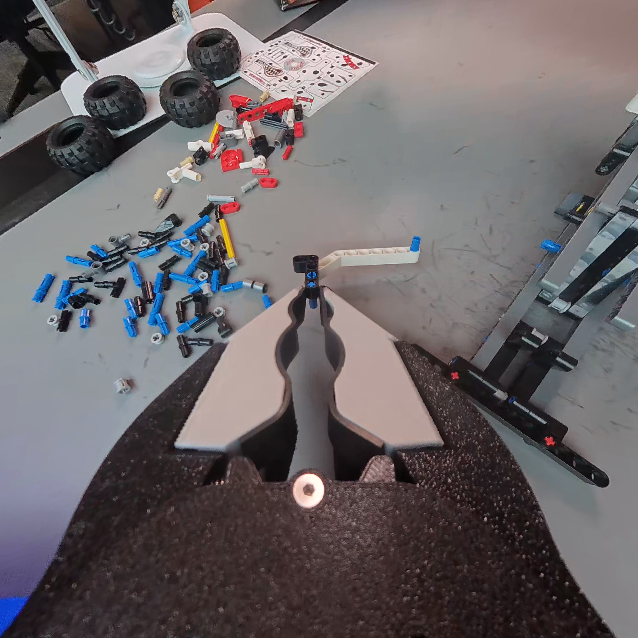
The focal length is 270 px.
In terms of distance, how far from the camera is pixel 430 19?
30.5cm

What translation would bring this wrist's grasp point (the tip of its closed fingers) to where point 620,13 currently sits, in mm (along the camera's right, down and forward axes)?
(307, -297, 120)

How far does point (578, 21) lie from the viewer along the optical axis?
0.275m

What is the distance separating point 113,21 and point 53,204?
4.757 feet

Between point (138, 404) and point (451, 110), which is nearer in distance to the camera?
point (138, 404)

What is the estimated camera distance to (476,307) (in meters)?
0.171

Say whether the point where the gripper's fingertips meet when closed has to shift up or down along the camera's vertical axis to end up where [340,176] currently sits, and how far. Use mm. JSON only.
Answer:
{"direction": "up", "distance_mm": 107}

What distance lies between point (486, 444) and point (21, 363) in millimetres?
280

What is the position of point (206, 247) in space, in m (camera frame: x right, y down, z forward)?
(-0.088, -0.056, 0.208)

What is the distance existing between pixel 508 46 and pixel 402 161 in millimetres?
194

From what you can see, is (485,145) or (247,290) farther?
(485,145)

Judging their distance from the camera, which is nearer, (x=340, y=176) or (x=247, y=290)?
(x=247, y=290)

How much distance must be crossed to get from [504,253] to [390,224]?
81 mm

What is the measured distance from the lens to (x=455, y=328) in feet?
0.551

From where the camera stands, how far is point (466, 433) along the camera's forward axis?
0.067 meters

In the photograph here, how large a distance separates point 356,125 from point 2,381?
0.345m

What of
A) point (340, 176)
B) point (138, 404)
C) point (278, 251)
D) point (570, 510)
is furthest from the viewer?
point (340, 176)

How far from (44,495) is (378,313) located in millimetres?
225

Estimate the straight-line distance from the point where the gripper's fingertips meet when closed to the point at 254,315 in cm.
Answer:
5.7

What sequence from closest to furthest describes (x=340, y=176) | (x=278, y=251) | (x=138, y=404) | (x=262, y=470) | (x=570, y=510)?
(x=262, y=470) → (x=570, y=510) → (x=138, y=404) → (x=278, y=251) → (x=340, y=176)

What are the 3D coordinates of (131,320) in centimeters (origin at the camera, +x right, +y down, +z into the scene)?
(-13.3, 0.1, 19.0)

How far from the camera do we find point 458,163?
0.721 ft

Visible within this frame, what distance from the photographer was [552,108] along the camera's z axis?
0.232m

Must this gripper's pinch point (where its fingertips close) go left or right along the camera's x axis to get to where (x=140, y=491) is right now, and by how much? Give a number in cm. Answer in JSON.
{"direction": "left", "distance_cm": 3.7}

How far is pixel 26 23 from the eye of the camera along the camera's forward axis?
133.0 centimetres

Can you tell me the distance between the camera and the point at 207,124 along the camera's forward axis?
0.274 metres

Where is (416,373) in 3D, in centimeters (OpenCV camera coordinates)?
(3.1, 1.7, 8.4)
